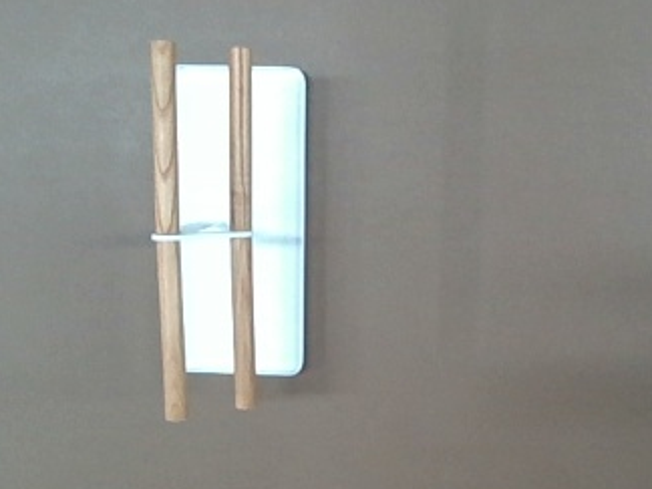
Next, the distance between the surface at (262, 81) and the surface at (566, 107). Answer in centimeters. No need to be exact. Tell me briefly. About 23 centimetres apart.
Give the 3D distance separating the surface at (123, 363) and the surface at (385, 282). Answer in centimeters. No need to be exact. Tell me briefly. Somewhere around 23 centimetres.
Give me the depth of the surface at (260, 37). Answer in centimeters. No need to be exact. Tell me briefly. It's roughly 62 centimetres from the lens.
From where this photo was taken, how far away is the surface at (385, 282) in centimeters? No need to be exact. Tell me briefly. Maybe 62 centimetres.
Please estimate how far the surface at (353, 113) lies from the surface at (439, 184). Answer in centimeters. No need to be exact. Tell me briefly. roughly 9 centimetres
